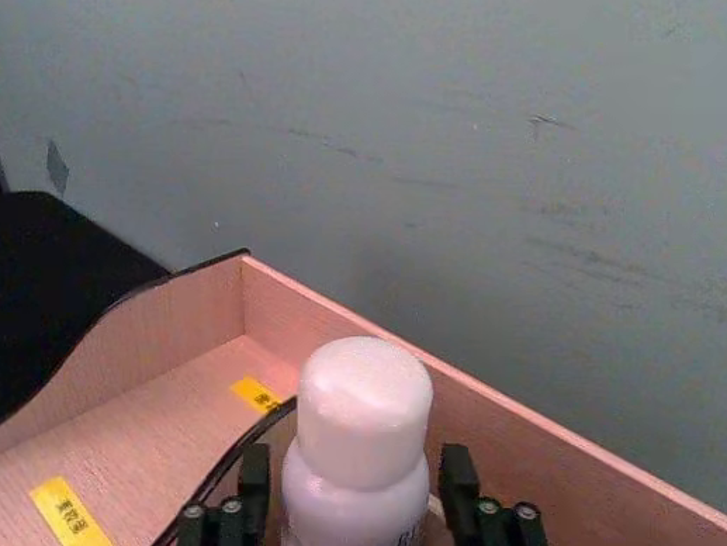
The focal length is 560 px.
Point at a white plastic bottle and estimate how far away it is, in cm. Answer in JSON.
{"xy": [356, 473], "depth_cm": 14.0}
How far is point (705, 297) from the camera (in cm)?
24.4
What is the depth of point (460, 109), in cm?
29.2
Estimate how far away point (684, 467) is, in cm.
28.0
